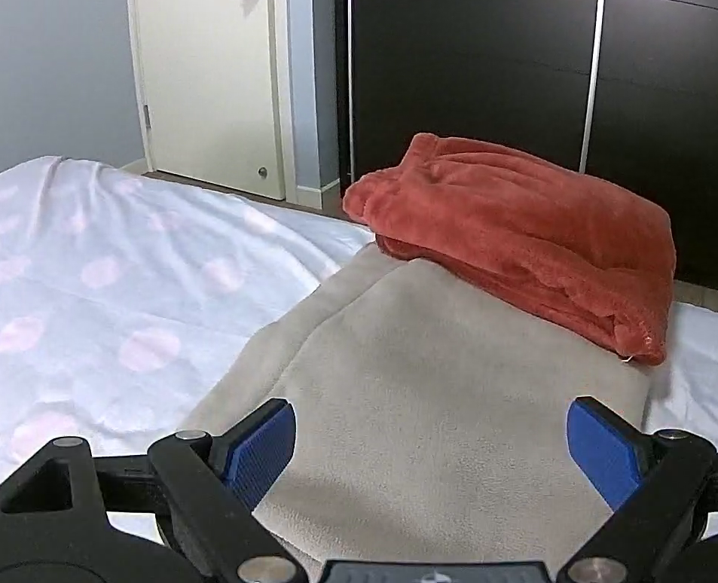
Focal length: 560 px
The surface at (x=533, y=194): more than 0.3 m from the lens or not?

Yes.

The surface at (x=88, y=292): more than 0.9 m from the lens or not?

No.

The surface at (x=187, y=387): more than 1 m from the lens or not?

No.

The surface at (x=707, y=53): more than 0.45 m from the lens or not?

Yes.

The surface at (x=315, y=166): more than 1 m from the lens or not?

Yes.

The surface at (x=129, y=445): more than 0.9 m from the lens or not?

No.

